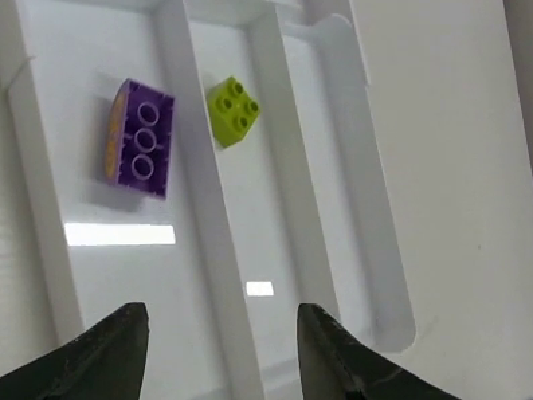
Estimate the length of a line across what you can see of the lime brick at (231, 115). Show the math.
Real span ≈ 3.5 cm
Endpoints: (211, 92), (247, 133)
Apparent span = sqrt((247 - 211)^2 + (133 - 92)^2) = 55 px
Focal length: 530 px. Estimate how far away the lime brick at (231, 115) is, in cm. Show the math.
Depth = focal length * real span / apparent span = 530 * 3.5 / 55 = 33.7 cm
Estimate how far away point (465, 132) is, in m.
0.592
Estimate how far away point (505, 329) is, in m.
0.583
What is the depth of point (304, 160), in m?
0.366
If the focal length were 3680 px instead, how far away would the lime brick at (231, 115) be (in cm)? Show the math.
Depth = focal length * real span / apparent span = 3680 * 3.5 / 55 = 234.2 cm
